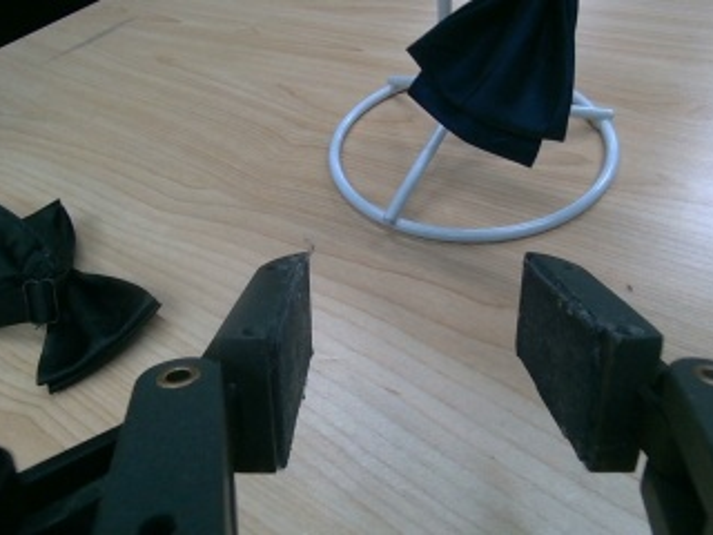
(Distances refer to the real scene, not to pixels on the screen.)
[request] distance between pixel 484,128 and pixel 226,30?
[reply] 0.304 m
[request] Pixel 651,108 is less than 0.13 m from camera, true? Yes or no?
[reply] no
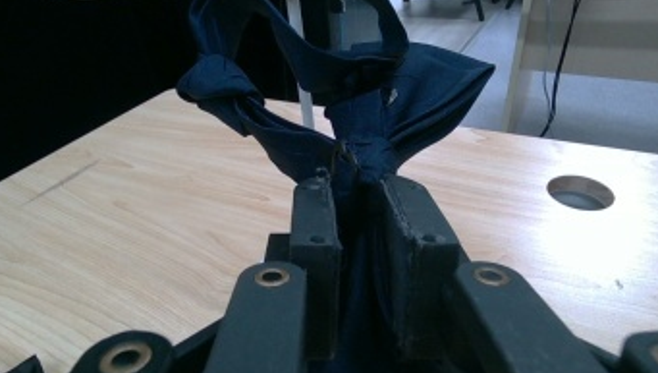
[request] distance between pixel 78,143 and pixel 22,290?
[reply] 0.243 m
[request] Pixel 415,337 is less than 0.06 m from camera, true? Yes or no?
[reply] no
